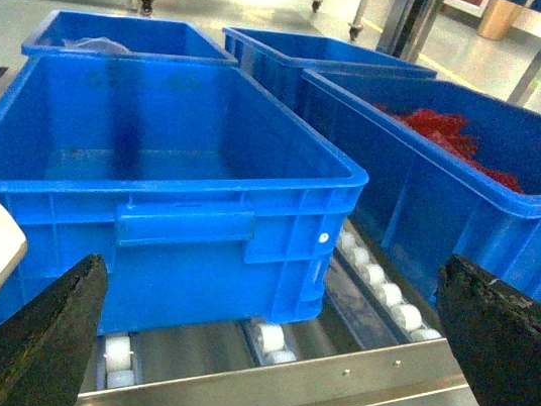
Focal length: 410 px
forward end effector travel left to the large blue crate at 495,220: 248 mm
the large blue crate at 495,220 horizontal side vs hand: Right
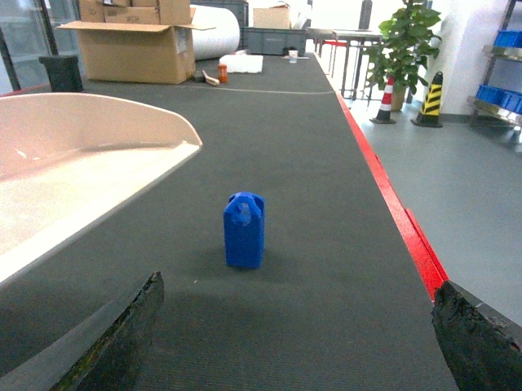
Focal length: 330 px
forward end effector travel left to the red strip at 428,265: 265 mm
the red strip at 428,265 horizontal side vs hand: Right
